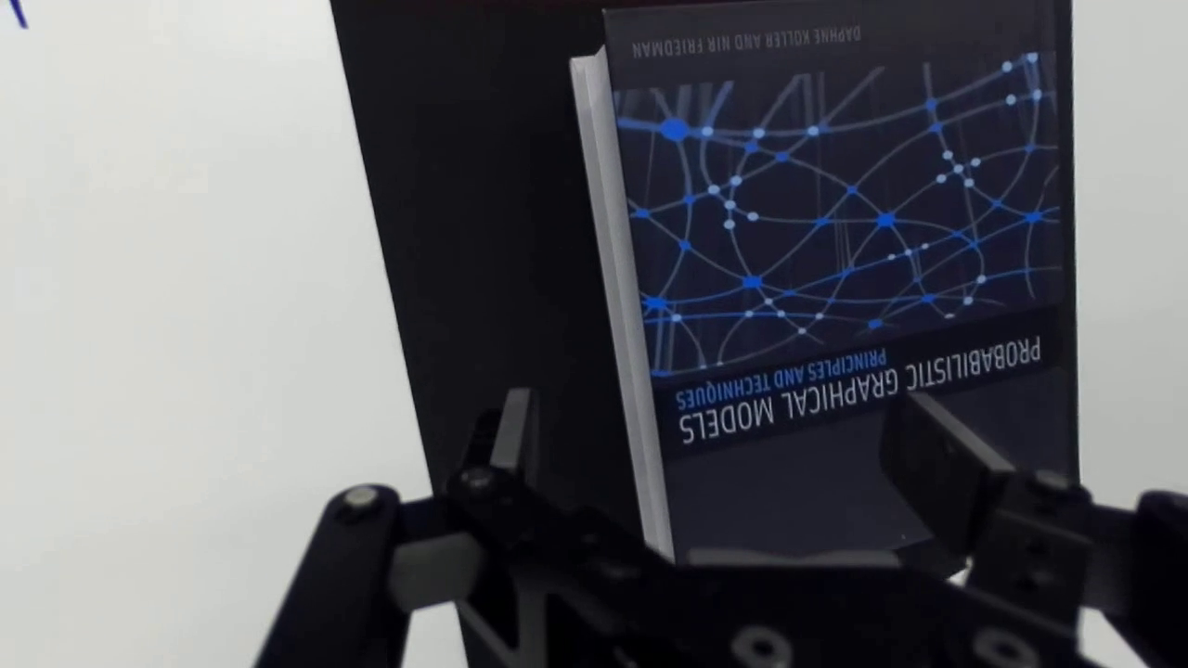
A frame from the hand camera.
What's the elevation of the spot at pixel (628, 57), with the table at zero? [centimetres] 5.0 centimetres
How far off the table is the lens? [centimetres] 28.0 centimetres
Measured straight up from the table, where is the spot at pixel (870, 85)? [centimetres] 5.1 centimetres
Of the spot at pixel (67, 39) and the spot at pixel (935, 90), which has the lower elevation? the spot at pixel (67, 39)
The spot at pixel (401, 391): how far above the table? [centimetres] 0.0 centimetres
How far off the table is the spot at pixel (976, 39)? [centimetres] 5.1 centimetres
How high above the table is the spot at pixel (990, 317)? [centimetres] 5.4 centimetres
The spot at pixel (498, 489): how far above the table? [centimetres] 17.4 centimetres
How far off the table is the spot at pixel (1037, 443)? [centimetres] 5.4 centimetres
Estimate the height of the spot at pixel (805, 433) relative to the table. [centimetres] 5.4 centimetres
